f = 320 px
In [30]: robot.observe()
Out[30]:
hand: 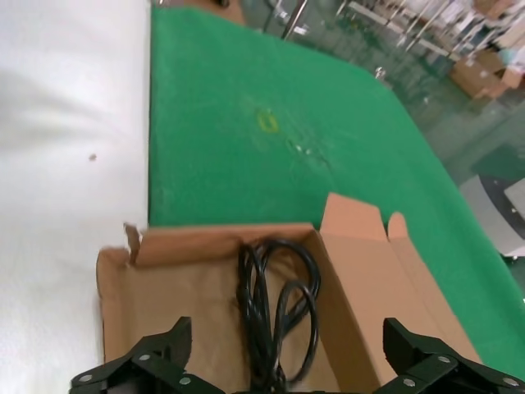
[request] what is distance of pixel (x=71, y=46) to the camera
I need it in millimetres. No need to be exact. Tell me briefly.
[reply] Approximately 423 millimetres.
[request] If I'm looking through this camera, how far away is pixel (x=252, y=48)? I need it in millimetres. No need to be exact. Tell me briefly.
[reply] Pixel (x=252, y=48) sits about 627 millimetres away.
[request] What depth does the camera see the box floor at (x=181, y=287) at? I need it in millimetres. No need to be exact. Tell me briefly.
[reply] Estimated at 289 millimetres.
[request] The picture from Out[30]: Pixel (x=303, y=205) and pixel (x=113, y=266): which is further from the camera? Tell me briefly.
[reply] Pixel (x=303, y=205) is deeper.
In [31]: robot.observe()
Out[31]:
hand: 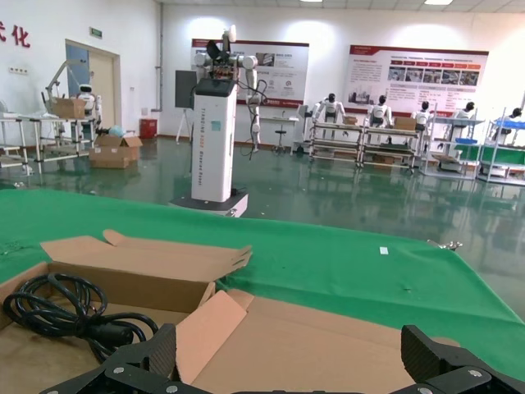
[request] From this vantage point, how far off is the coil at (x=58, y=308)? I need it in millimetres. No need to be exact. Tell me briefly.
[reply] Roughly 381 millimetres.
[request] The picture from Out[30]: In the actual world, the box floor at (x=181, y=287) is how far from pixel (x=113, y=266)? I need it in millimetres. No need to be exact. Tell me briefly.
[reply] About 65 millimetres.
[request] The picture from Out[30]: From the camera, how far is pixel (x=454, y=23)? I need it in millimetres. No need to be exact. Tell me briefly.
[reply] Depth: 4470 millimetres.
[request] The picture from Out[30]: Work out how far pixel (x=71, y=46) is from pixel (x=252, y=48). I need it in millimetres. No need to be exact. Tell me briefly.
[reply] Close to 323 millimetres.
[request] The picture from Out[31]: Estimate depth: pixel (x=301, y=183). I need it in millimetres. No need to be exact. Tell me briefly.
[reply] Its depth is about 4564 millimetres.
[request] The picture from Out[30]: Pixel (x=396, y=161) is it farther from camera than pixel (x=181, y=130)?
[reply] Yes.
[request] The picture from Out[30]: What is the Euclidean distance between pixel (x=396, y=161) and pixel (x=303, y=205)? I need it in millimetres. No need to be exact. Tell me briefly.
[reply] Roughly 287 millimetres.
